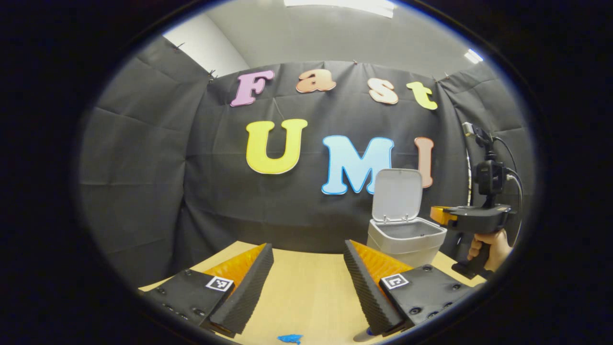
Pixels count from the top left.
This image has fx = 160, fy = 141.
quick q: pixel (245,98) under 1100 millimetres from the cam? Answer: yes
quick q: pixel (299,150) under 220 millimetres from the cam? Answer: no
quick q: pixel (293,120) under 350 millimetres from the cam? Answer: no
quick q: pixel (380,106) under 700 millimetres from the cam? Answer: yes
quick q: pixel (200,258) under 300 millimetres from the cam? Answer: no
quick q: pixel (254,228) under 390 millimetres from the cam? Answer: no
